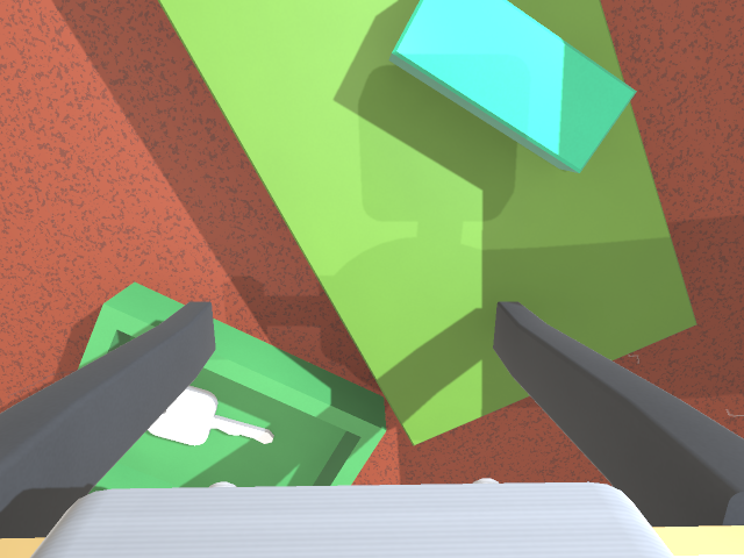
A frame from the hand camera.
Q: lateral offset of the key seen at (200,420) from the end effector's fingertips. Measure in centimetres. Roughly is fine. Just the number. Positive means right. -7
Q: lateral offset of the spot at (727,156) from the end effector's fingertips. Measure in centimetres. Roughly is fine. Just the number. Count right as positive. 15
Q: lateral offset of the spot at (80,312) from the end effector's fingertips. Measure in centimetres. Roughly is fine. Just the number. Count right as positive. -12
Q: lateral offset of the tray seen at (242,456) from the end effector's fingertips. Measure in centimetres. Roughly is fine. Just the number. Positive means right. -5
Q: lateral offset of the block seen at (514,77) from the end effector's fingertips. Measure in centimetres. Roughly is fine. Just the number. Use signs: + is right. 4
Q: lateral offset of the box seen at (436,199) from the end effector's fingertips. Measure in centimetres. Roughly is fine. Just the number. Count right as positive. 3
